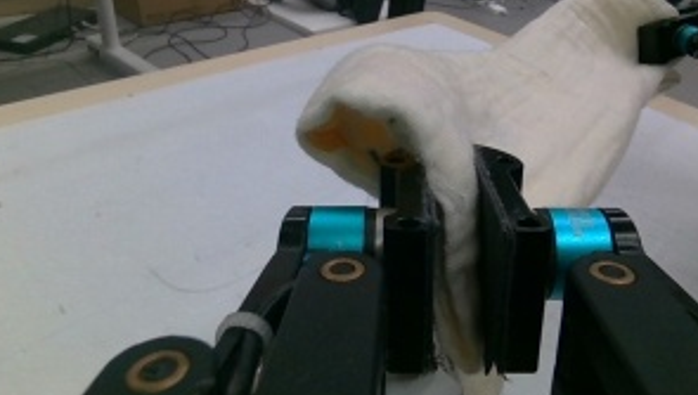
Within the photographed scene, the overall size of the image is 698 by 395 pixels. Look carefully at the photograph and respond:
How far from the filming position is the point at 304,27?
236.1cm

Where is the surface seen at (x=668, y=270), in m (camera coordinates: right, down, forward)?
(0.200, 0.046, 0.307)

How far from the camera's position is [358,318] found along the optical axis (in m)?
0.063

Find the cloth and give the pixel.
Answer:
[509,107]

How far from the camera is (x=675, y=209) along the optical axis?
14.15 inches

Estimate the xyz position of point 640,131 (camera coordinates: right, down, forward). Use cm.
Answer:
(27.4, -6.2, 45.7)

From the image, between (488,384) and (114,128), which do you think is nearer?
(488,384)

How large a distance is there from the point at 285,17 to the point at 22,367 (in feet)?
7.891

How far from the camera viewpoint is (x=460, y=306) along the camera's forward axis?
8.9 centimetres

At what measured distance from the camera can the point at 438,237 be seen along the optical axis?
0.087 metres

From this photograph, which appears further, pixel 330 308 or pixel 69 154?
pixel 69 154

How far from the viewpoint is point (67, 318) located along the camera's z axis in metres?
0.259

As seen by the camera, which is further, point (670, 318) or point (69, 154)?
point (69, 154)

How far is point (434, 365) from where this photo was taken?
0.279ft

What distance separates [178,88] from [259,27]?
6.896 ft

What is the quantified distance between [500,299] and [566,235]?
0.015 metres

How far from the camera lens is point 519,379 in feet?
0.792

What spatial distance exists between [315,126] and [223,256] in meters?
0.207
